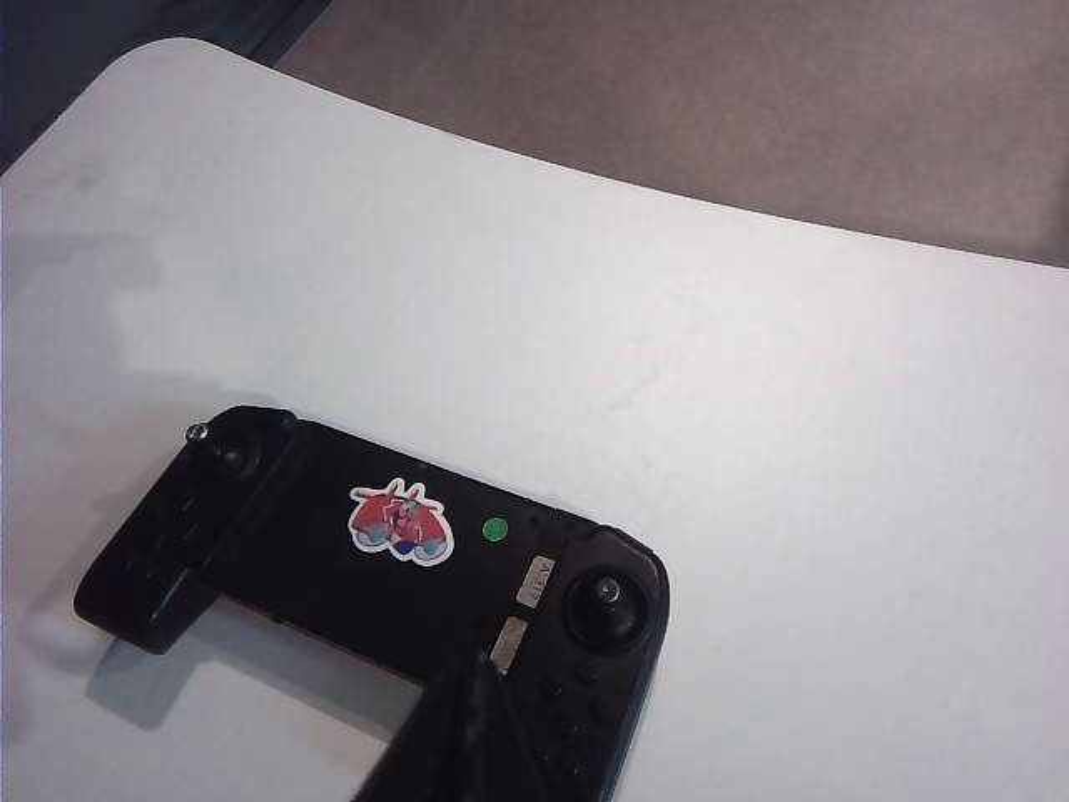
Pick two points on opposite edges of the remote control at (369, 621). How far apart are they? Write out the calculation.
Real span ≈ 21.1 cm
Edges: (118, 531), (636, 717)
Span in the image = √((636 − 118)² + (717 − 531)²) = 550 px
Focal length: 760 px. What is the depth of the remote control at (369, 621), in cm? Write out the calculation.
Depth = focal length × real span / span in the image = 760 × 21.1 / 550 = 29.2 cm
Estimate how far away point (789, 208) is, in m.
1.32
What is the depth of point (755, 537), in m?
0.31
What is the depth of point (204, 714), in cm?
30.7
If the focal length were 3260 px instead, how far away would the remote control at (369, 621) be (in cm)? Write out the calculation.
Depth = focal length × real span / span in the image = 3260 × 21.1 / 550 = 125.1 cm
